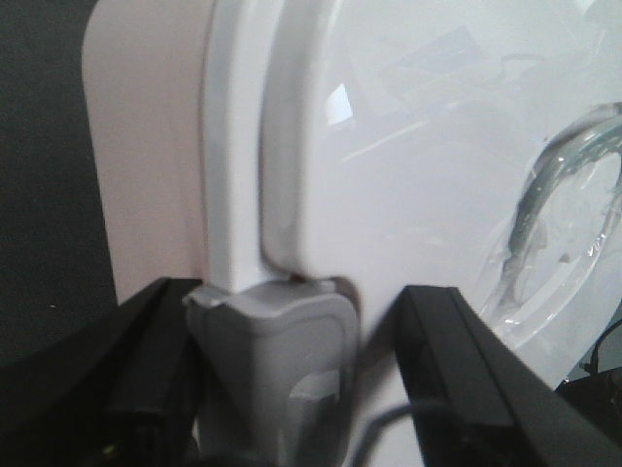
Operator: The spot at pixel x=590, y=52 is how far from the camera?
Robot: 13.5cm.
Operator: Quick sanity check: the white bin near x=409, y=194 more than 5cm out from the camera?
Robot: Yes.
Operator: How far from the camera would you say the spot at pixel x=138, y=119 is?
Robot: 9.5cm.
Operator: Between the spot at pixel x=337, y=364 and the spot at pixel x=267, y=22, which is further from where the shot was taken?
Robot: The spot at pixel x=337, y=364.
